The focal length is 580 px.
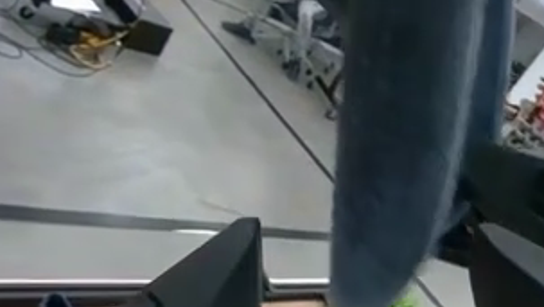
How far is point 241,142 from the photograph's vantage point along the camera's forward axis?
3.47 metres

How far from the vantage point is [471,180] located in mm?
214

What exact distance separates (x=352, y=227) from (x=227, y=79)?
13.490ft

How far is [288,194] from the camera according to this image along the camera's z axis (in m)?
3.26

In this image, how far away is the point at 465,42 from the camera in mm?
111

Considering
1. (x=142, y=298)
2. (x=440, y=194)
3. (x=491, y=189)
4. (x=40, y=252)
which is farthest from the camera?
(x=40, y=252)

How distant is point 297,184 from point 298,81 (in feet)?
5.57

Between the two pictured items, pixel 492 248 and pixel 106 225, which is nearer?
pixel 492 248

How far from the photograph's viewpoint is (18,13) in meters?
3.15

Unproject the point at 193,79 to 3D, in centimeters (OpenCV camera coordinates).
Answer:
(-50.4, -48.0, 384.0)

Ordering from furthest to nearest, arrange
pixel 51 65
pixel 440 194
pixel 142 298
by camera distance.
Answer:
pixel 51 65
pixel 440 194
pixel 142 298

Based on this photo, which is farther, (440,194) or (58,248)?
(58,248)

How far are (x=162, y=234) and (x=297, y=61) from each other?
113.66 inches

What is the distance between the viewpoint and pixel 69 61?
309.4 cm

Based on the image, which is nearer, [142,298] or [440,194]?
[142,298]

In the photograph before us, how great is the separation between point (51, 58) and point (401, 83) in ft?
10.27

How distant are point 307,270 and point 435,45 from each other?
2697 millimetres

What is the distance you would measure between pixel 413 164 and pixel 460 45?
2.6 centimetres

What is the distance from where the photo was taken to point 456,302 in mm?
3141

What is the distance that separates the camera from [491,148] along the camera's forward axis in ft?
0.71

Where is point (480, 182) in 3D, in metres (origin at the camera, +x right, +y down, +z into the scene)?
(0.079, 0.011, 0.214)

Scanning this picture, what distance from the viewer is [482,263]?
98mm

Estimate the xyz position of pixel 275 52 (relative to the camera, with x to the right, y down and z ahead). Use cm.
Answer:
(4.3, -87.3, 505.8)
